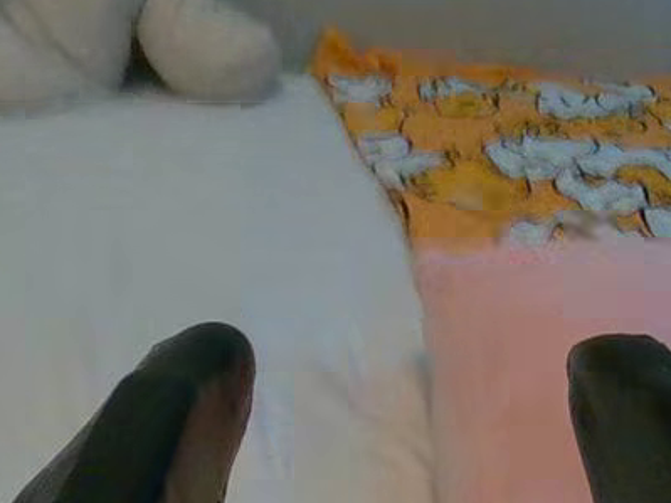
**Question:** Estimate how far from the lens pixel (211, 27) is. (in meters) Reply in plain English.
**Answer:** 0.990 m or so.

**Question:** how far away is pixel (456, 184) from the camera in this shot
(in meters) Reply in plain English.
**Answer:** 0.772 m from the camera.

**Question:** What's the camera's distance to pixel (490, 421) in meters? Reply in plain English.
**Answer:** Roughly 0.280 m from the viewpoint.

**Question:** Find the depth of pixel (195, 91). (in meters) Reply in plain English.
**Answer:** Roughly 1.014 m from the viewpoint.

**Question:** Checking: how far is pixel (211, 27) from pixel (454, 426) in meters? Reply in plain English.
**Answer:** I'd say 0.827 m.

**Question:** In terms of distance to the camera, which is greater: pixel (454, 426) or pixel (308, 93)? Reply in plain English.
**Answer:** Pixel (308, 93) lies farther out.

